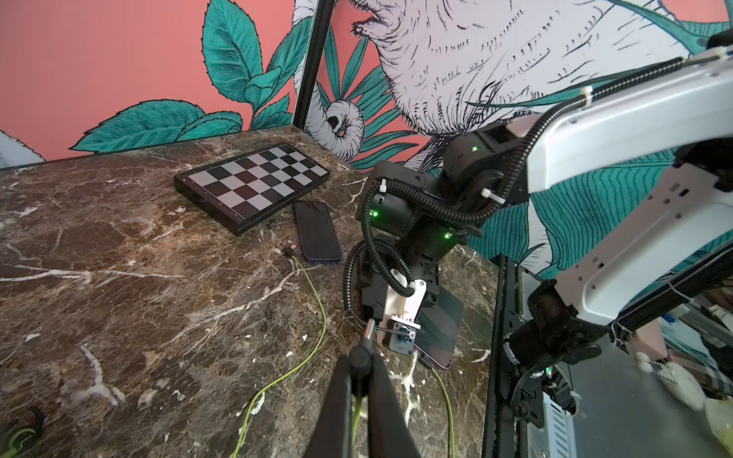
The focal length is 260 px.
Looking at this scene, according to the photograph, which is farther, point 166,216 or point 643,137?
point 166,216

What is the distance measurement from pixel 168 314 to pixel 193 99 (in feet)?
1.487

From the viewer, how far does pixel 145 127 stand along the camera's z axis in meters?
0.506

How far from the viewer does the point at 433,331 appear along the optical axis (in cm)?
42.2

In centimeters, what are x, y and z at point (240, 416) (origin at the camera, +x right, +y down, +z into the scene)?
(-12.1, 18.4, 25.9)

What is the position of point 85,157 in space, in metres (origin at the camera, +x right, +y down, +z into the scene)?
(-0.449, -0.099, 0.419)

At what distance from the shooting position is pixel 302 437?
26.6cm

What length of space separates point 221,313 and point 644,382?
82.1 cm

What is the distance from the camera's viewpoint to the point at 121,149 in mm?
492

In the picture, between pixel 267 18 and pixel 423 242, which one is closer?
pixel 423 242

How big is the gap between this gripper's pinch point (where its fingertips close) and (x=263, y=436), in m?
0.238

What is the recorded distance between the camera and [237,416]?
0.258 meters

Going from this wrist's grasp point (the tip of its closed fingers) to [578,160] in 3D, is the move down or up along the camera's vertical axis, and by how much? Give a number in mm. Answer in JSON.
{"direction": "up", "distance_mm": 101}

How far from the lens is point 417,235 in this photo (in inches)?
11.95

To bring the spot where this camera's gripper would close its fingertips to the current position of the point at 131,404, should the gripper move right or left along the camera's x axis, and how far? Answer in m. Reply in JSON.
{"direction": "left", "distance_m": 0.211}

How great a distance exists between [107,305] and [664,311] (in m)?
0.988

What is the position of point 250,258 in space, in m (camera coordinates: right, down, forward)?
(-0.169, 0.054, 0.397)

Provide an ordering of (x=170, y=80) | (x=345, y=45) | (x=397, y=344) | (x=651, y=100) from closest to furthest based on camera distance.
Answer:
(x=651, y=100), (x=397, y=344), (x=170, y=80), (x=345, y=45)

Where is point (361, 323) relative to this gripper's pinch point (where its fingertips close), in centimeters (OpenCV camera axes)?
(0.1, 9.1, 28.6)

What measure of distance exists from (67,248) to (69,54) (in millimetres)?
275

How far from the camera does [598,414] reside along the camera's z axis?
42.9cm

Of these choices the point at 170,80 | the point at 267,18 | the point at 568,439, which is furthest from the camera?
the point at 267,18

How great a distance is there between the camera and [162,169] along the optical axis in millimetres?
461

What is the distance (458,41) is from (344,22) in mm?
318

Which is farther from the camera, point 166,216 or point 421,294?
point 166,216

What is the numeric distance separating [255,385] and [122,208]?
0.314 meters

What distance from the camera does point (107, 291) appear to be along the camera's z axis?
29.3 centimetres
